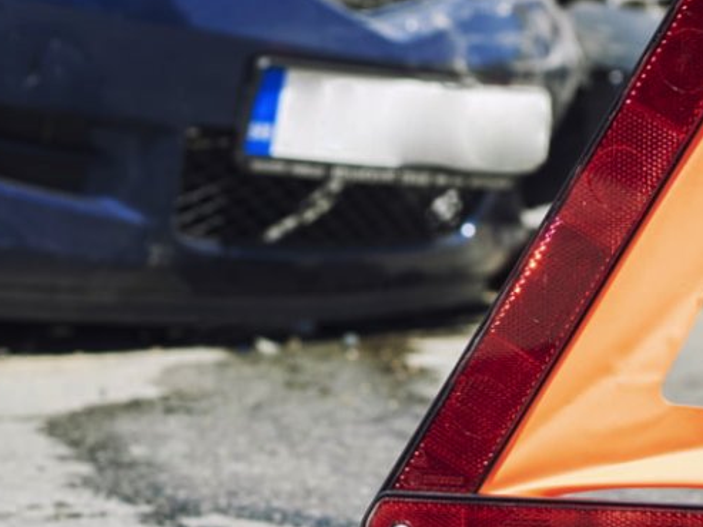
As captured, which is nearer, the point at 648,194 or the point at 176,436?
the point at 648,194

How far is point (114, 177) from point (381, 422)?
2.23 feet

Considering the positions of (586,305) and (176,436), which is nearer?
(586,305)

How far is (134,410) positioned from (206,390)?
0.75 feet

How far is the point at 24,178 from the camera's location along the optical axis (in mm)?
3674

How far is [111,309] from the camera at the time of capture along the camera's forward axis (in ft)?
12.6

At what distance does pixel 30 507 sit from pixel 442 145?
142 cm

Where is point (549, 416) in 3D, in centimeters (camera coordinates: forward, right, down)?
(185, 18, 14)

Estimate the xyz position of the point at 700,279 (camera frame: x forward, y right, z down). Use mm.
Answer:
(1875, 319, 15)

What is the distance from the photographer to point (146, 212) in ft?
12.2

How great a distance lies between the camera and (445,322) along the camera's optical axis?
15.2 feet

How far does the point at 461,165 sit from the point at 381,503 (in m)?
2.23

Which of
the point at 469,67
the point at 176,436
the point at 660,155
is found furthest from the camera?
the point at 469,67

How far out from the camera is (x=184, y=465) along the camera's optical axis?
3112 millimetres

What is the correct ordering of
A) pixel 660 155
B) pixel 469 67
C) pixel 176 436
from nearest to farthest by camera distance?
pixel 660 155, pixel 176 436, pixel 469 67

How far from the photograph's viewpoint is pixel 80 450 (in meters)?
3.20

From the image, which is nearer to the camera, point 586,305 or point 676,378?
point 586,305

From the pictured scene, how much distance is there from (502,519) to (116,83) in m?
1.93

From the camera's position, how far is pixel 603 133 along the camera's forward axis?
183 cm

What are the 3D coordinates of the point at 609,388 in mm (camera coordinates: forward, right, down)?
(1866, 234, 113)

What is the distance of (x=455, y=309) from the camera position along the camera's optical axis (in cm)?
484

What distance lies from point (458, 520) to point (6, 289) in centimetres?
203

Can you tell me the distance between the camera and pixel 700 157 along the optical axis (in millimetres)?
1850
